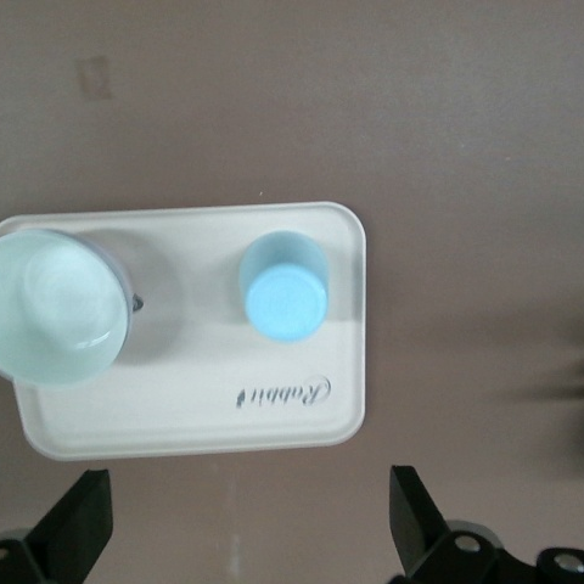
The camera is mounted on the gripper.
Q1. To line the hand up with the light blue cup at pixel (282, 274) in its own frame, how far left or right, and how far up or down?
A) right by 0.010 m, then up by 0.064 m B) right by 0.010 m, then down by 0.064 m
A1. A)

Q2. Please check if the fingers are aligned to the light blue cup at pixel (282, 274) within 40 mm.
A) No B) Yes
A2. A)

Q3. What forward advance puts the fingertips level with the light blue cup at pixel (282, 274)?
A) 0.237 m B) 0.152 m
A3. B)

